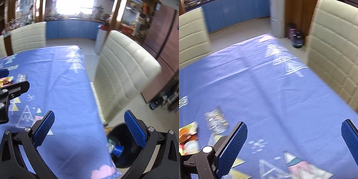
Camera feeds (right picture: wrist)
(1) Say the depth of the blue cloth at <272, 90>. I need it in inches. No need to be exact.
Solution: Roughly 14 inches.
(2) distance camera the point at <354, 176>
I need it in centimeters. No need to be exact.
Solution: 19 centimeters from the camera.
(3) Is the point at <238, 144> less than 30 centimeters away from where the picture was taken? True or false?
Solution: true
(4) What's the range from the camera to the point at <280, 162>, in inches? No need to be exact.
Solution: It's 10 inches away.
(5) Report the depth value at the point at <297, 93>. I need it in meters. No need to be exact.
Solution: Somewhere near 0.35 meters.
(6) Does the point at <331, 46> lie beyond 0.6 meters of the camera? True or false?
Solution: false
